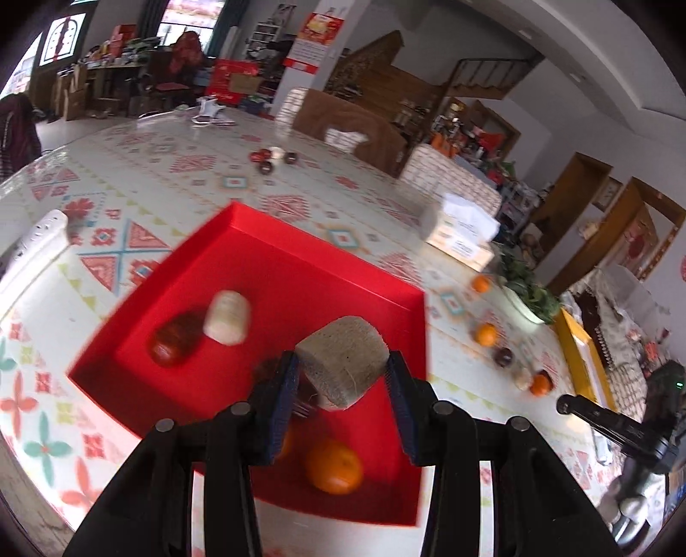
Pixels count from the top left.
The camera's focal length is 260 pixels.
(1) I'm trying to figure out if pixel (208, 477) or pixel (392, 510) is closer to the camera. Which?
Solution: pixel (208, 477)
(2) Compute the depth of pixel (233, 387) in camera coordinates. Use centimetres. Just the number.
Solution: 16.4
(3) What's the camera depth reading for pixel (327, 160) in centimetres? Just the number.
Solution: 56.2
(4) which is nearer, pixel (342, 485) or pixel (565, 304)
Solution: pixel (342, 485)
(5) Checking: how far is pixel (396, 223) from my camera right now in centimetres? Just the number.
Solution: 46.6
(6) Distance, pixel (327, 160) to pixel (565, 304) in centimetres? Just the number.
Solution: 84.7
